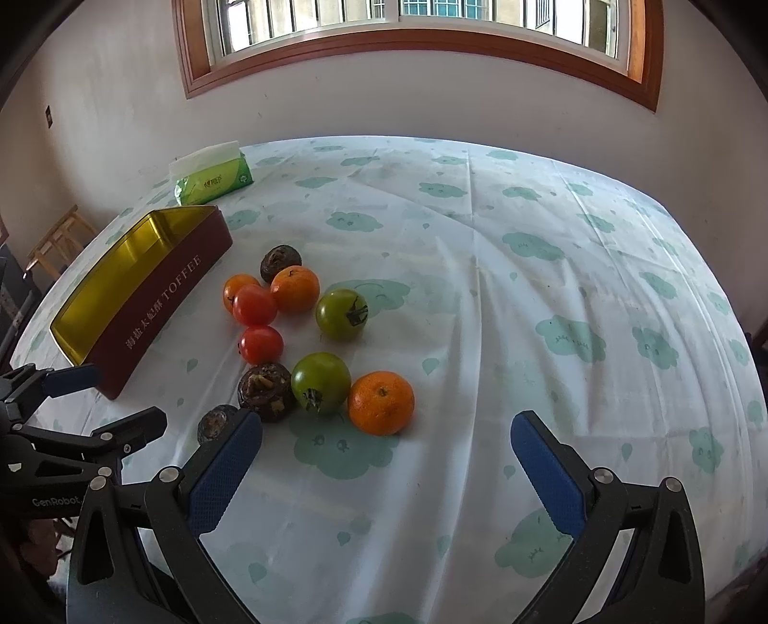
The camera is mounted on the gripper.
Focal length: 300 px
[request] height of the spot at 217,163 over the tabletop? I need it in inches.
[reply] Around 2.3 in.
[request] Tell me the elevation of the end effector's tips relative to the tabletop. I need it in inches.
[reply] Around 2.0 in.
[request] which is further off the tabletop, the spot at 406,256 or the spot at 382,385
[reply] The spot at 382,385.
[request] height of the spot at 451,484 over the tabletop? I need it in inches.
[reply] Around 0.0 in.
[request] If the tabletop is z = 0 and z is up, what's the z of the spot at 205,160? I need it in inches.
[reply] Around 2.8 in.
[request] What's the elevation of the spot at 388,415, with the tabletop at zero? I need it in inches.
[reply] Around 0.9 in.
